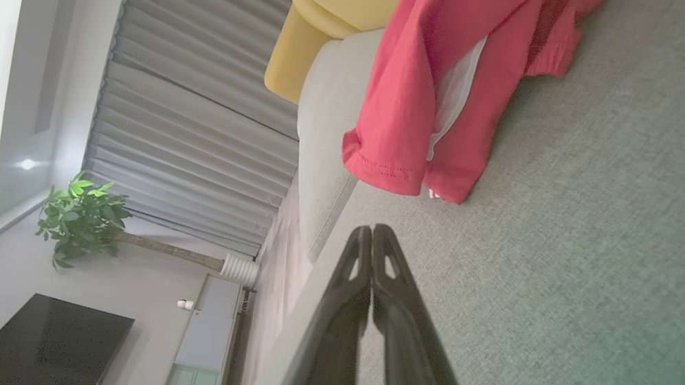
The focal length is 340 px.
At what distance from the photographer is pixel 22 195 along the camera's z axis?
3329mm

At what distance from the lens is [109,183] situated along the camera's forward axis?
3.900m

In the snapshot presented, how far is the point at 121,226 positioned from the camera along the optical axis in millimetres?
3322

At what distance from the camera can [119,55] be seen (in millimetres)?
3463

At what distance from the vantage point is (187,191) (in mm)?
4041

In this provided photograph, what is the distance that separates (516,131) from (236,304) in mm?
3204

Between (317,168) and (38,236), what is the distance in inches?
140.79

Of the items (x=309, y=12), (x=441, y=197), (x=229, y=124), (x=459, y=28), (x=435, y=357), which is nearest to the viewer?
(x=435, y=357)

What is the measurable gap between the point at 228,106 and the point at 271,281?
1981 mm

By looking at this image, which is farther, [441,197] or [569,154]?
[441,197]

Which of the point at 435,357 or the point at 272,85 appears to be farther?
the point at 272,85

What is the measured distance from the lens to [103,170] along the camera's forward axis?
3843mm

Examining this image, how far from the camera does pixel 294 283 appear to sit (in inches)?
83.38

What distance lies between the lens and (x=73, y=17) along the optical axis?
3.128 meters

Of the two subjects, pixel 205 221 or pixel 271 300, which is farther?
pixel 205 221

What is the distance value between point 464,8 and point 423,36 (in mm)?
24

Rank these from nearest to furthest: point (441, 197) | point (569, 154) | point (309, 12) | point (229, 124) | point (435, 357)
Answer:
1. point (435, 357)
2. point (569, 154)
3. point (441, 197)
4. point (309, 12)
5. point (229, 124)

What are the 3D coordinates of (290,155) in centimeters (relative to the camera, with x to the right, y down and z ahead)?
(-59.9, -42.6, 400.6)

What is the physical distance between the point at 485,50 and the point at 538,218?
100 millimetres

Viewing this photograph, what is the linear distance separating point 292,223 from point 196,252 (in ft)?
4.208

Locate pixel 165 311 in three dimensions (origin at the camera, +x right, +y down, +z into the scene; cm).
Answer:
(-157.6, 106.6, 308.0)

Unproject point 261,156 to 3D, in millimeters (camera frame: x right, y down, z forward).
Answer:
(-920, -412, 3980)

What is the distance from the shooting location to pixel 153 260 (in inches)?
140.37
